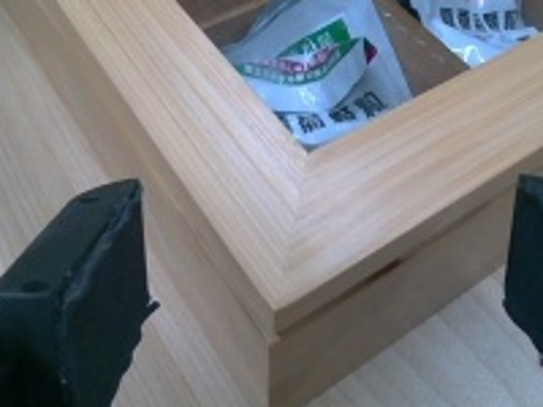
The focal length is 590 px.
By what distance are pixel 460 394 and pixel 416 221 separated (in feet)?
0.311

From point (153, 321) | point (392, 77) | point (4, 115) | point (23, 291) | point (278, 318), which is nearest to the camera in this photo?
point (23, 291)

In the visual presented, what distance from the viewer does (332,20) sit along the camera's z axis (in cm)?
16.3

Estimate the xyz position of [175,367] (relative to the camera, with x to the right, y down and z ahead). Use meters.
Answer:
(-0.029, 0.050, 0.183)

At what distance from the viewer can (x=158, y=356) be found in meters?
0.185

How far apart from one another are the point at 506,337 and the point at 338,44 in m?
0.107

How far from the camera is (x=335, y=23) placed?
16.3cm

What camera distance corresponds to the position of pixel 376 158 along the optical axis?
4.55 inches

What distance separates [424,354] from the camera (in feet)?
0.610

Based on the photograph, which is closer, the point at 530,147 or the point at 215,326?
the point at 530,147

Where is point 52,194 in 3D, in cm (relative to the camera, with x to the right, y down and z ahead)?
(-7.9, -0.4, 21.6)

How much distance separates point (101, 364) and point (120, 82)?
67 mm

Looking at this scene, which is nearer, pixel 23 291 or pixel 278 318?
pixel 23 291

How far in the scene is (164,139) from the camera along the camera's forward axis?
0.383ft

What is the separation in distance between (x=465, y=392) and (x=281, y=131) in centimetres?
11.0

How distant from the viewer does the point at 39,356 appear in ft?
0.219

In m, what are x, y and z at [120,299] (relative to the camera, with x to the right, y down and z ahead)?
(-0.021, 0.014, 0.085)

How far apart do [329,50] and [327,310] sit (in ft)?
0.249

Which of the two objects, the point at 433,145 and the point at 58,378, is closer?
the point at 58,378

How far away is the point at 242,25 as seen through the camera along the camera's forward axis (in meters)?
0.156

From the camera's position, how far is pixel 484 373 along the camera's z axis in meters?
0.183

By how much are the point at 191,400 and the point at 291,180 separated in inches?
3.74

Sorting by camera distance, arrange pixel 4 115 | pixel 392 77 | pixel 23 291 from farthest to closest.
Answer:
pixel 4 115, pixel 392 77, pixel 23 291
